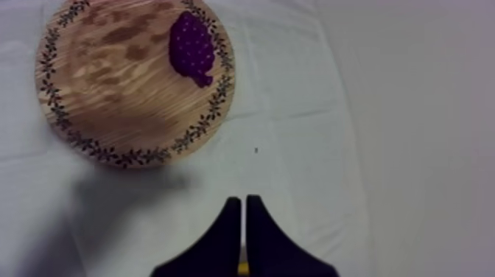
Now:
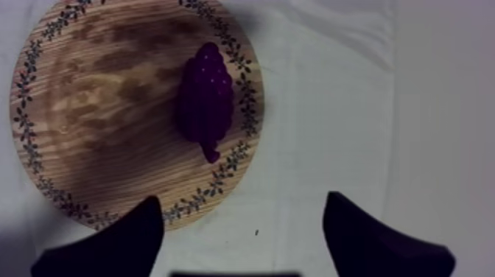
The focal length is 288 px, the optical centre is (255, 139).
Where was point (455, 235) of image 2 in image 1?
[415, 113]
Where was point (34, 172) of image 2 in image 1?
[63, 128]
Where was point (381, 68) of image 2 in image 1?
[309, 15]
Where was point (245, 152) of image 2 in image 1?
[229, 82]
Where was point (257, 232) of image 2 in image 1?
[257, 150]
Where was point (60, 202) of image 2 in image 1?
[88, 150]
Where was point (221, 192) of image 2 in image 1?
[219, 115]
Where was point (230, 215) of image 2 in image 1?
[230, 136]
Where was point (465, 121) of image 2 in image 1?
[384, 29]
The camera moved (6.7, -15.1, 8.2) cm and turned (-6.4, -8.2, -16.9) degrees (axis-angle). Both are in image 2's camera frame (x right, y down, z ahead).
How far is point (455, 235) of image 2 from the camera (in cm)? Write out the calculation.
In image 1: (415, 113)
Lens distortion: too large to triangulate
Depth by eye ≈ 35.1 cm
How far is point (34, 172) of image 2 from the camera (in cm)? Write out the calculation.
In image 1: (63, 128)
Lens distortion: too large to triangulate
Depth by eye ≈ 25.3 cm
